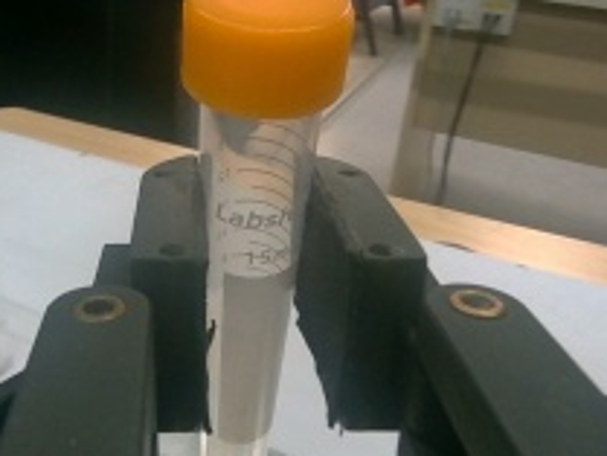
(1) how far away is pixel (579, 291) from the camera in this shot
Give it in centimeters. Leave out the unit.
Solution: 48.2
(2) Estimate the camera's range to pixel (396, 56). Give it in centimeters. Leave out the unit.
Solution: 367.5
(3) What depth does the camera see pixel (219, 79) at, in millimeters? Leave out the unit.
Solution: 68
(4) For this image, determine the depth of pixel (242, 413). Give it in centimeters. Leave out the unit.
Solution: 11.4
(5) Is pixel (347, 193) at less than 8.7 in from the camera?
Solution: Yes.
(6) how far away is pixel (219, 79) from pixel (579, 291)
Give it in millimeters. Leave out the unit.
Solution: 465
